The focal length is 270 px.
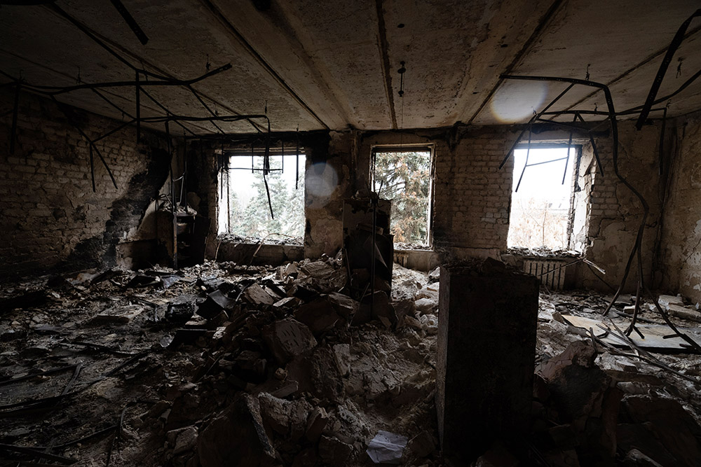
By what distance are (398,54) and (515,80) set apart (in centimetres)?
154

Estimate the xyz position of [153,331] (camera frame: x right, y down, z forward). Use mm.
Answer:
(-2358, 1173, 3252)

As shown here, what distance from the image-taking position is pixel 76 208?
4805 millimetres

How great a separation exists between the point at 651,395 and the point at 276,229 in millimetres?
12093

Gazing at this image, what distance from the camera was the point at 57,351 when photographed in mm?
2791

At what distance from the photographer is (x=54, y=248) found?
15.0 feet

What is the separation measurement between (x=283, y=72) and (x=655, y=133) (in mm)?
6108

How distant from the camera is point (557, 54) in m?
2.63

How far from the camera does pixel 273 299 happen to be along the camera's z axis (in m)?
3.37

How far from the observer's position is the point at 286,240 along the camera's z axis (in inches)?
265

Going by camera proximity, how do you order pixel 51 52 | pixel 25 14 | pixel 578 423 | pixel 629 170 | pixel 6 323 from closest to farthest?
pixel 578 423
pixel 25 14
pixel 51 52
pixel 6 323
pixel 629 170

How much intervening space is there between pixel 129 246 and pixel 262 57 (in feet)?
17.4

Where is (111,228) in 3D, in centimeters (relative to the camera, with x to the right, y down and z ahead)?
(-473, -10, 538)

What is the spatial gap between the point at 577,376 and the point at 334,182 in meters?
4.94

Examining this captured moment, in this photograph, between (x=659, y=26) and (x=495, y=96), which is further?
(x=495, y=96)

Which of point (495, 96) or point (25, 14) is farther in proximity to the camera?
point (495, 96)

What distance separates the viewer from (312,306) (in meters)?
2.70

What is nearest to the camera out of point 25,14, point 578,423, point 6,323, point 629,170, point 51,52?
point 578,423

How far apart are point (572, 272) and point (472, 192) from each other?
2.36 meters

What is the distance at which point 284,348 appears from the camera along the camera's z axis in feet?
7.17

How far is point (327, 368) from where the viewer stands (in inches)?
85.9

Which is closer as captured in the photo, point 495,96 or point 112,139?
point 495,96

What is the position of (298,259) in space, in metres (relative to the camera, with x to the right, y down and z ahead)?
(-1.22, 0.60, 6.34)
